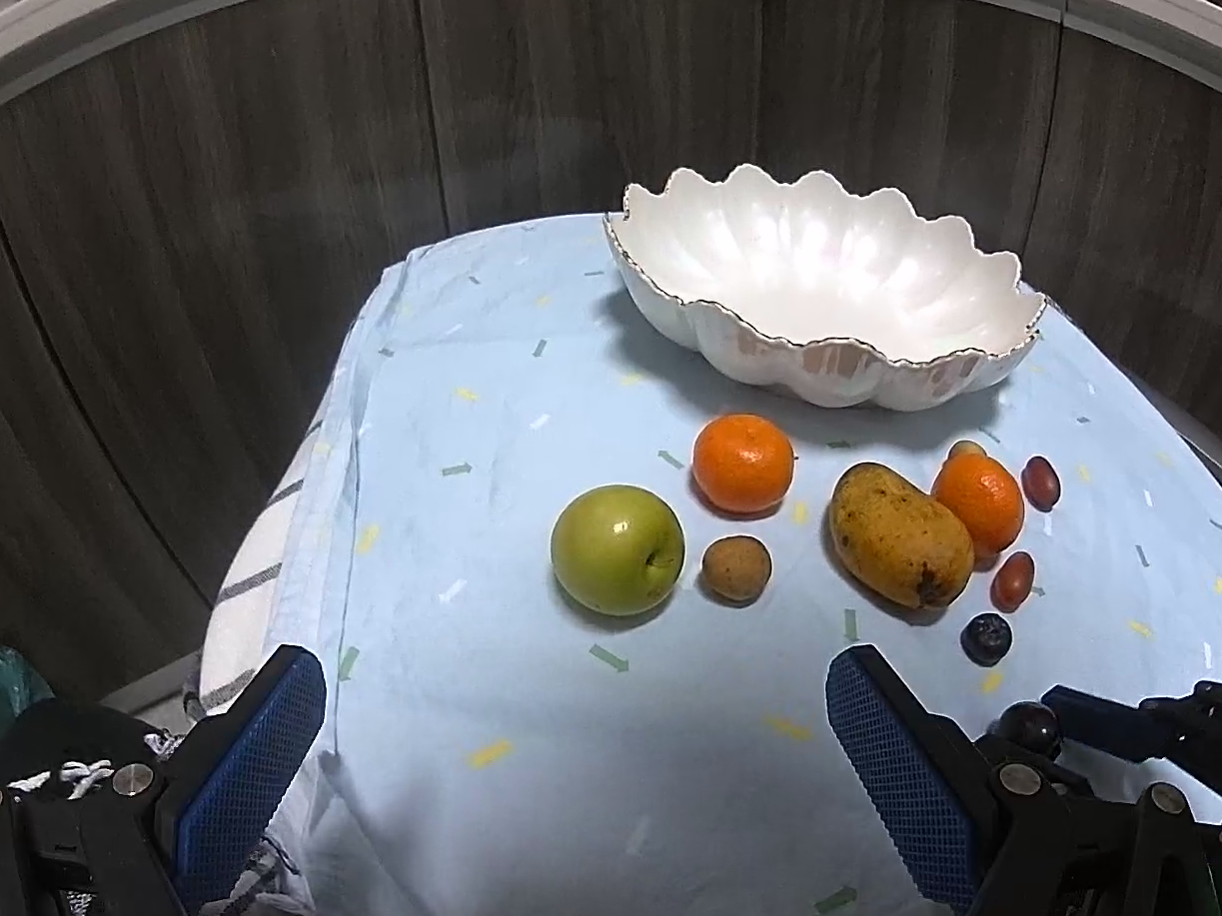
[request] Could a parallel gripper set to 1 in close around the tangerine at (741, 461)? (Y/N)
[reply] N
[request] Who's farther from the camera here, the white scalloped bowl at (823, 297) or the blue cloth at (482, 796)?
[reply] the white scalloped bowl
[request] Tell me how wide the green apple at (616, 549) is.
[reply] 1.9 in
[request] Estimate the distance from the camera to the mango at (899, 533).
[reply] 8.3 in
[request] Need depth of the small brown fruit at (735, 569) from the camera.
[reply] 8.7 in
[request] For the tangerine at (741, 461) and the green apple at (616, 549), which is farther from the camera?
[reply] the tangerine
